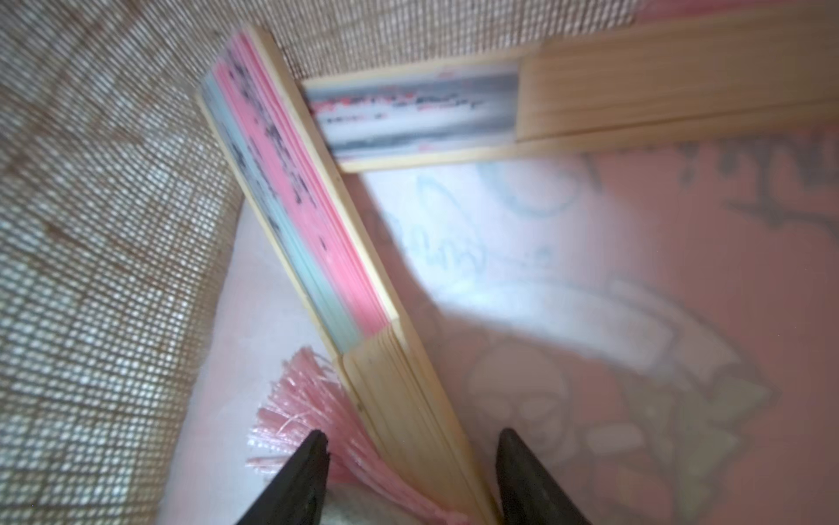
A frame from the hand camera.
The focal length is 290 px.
Sorting the tassel at (299,409) and the pink fan at (308,218) by pixel row counted from the top, smallest first, which ends up first in the list: the pink fan at (308,218) or the tassel at (299,409)?

the pink fan

Cutting away the image from the bottom up, is the pink fan at (308,218) gone before the tassel at (299,409)?

no

